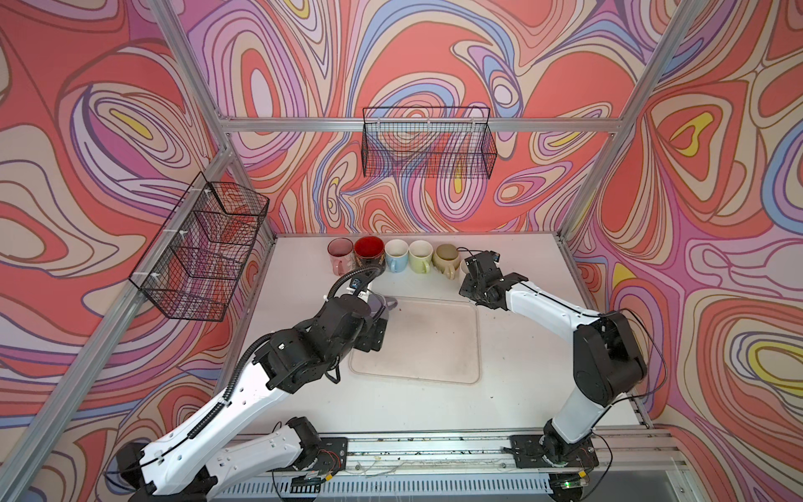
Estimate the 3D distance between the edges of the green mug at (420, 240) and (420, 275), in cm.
11.9
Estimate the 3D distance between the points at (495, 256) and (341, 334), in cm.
51.2
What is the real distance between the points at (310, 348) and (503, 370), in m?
0.646
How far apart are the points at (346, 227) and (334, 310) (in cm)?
81.5
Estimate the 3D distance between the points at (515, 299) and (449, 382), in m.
0.353
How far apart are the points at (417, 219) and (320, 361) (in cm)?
84.5
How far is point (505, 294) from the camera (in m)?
0.650
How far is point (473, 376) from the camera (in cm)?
87.5
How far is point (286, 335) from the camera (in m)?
0.460
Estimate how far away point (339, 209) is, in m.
1.178
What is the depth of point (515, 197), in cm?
115.4
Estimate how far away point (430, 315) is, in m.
1.004
